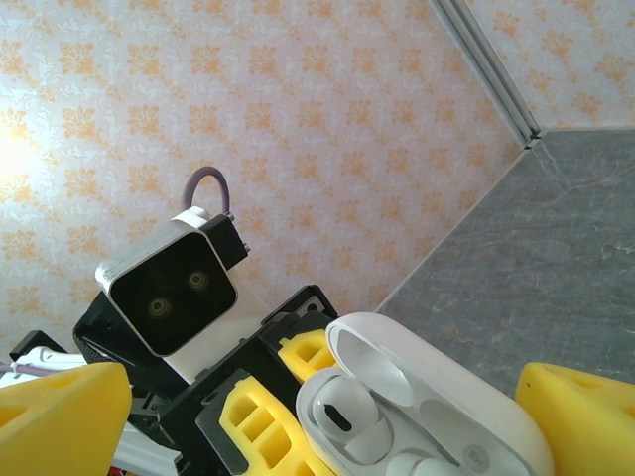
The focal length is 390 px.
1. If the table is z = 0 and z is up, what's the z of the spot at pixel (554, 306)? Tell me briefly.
Relative to the table, the height of the spot at pixel (554, 306) is 0 centimeters.
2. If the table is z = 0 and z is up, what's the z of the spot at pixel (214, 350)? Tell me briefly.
Measured up from the table, the spot at pixel (214, 350) is at 37 centimeters.
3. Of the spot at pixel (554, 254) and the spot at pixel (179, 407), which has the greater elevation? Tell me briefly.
The one that's higher is the spot at pixel (179, 407).
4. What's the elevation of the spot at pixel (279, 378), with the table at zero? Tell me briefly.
Measured up from the table, the spot at pixel (279, 378) is at 35 centimeters.
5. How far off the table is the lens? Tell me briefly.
The lens's height over the table is 44 centimeters.
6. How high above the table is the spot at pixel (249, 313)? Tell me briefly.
Measured up from the table, the spot at pixel (249, 313) is at 37 centimeters.
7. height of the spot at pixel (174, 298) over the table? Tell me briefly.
Measured up from the table, the spot at pixel (174, 298) is at 40 centimeters.
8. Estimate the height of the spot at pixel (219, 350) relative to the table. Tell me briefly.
Measured up from the table, the spot at pixel (219, 350) is at 37 centimeters.
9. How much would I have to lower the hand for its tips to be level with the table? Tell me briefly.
The fingertips are 38 centimeters off the table.
